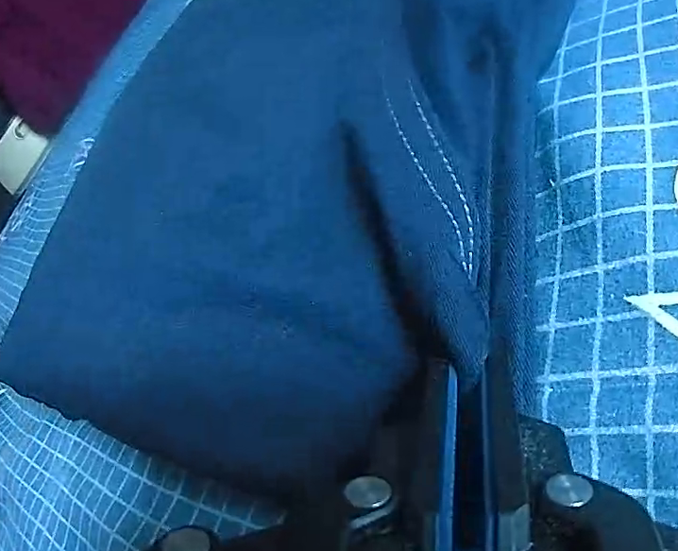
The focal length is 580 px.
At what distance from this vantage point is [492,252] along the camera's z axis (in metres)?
0.13

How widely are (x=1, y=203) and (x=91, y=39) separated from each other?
41.8cm

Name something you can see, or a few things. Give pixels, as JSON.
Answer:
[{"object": "navy garment", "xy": [246, 170]}]

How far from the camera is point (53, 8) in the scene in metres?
1.12

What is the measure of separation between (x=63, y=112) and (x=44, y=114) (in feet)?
0.15

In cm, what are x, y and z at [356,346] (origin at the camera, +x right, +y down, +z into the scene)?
(0.4, 1.7, 14.0)

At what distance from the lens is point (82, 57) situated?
1.18 metres

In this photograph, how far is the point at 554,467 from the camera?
0.08 meters

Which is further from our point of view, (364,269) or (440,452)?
(364,269)

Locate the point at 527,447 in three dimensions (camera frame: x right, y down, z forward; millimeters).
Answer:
(30, 29, 89)

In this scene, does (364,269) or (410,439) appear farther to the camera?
(364,269)

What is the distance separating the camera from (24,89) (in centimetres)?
109.6

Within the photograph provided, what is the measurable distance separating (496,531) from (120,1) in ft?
4.83

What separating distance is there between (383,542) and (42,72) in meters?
1.33

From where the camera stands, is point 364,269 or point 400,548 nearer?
point 400,548

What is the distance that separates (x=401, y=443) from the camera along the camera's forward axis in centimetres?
9.2

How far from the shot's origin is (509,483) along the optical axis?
8.0 cm

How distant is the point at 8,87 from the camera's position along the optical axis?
1077mm
